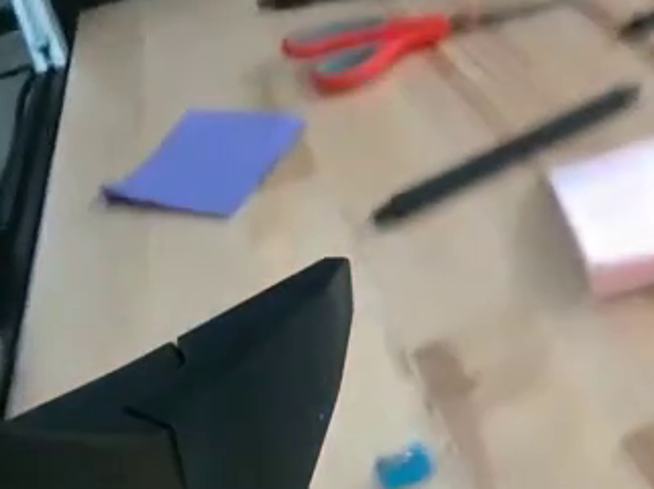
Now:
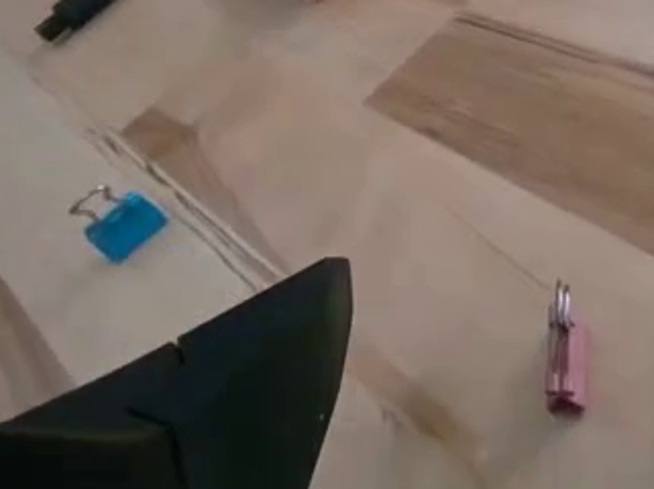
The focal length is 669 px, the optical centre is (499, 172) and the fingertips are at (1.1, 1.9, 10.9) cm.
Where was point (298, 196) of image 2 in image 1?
out of view
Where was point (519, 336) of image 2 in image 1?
out of view
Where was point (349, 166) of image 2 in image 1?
out of view
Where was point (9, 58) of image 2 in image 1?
[341, 221]
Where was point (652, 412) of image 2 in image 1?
out of view
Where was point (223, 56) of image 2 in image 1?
[509, 316]
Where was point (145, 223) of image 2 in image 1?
[417, 471]
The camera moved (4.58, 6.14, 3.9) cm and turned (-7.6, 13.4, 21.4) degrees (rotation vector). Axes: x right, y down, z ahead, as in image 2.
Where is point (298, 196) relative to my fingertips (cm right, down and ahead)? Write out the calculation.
Match in image 1: out of view, so can't triangulate
Estimated depth ≈ 15.9 cm
Right of the camera = (x - centre x) · depth / focal length = (298 - 499) · 15.9 / 669 = -4.8 cm
Down from the camera = (y - centre y) · depth / focal length = (196 - 172) · 15.9 / 669 = 0.6 cm
From the fingertips = (right, down, depth) - fingertips = (-4.8, 0.6, 15.9) - (1.1, 1.9, 10.9) = (-5.9, -1.3, 5.0) cm
Would the fingertips close on that exact spot? no
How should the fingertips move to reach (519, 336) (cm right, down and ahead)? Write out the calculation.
Match in image 1: out of view, so can't triangulate
Estimated depth ≈ 12.4 cm
Right of the camera = (x - centre x) · depth / focal length = (519 - 499) · 12.4 / 669 = 0.4 cm
Down from the camera = (y - centre y) · depth / focal length = (336 - 172) · 12.4 / 669 = 3.0 cm
From the fingertips = (right, down, depth) - fingertips = (0.4, 3.0, 12.4) - (1.1, 1.9, 10.9) = (-0.7, 1.1, 1.5) cm
Would the fingertips close on that exact spot? maybe
